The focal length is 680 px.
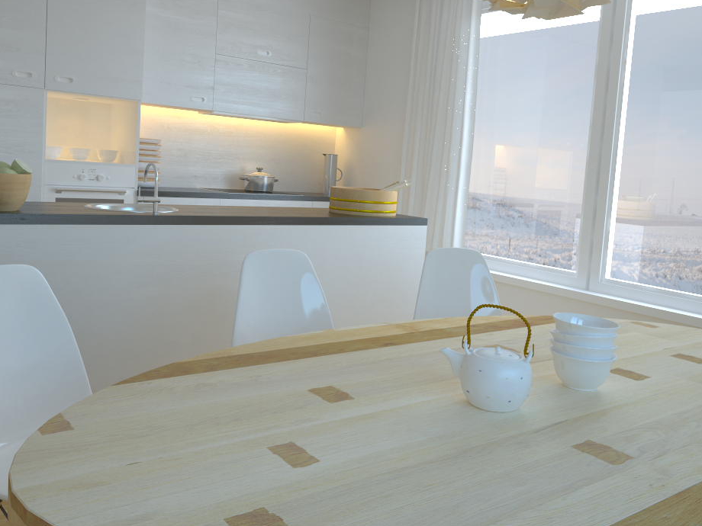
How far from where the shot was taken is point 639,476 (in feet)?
3.70

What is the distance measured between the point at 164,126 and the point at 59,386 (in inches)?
146

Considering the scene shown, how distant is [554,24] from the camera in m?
4.30

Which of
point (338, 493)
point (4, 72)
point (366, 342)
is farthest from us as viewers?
point (4, 72)

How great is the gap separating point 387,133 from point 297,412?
4.46m

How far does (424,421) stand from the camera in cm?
131

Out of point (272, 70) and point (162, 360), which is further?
point (272, 70)

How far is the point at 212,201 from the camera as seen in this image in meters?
4.88

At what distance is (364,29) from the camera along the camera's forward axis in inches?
223

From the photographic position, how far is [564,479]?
1101 millimetres

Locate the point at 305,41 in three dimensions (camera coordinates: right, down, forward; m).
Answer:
(-0.37, -1.78, 5.35)

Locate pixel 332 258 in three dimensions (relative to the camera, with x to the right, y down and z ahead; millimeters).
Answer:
(-93, -26, 3364)

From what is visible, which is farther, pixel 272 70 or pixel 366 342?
pixel 272 70

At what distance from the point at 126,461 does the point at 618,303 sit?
338cm

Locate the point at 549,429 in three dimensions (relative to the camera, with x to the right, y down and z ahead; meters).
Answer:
(0.38, 0.32, 1.31)

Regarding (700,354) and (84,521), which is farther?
(700,354)

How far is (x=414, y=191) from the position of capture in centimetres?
518

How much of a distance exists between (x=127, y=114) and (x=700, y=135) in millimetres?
3605

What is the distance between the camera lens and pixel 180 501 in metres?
0.96

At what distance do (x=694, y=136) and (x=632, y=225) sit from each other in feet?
2.00

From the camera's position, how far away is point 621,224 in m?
3.99

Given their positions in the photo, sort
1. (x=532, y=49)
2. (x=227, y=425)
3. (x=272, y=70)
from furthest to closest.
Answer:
(x=272, y=70) > (x=532, y=49) > (x=227, y=425)

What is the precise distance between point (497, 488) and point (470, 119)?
400 centimetres
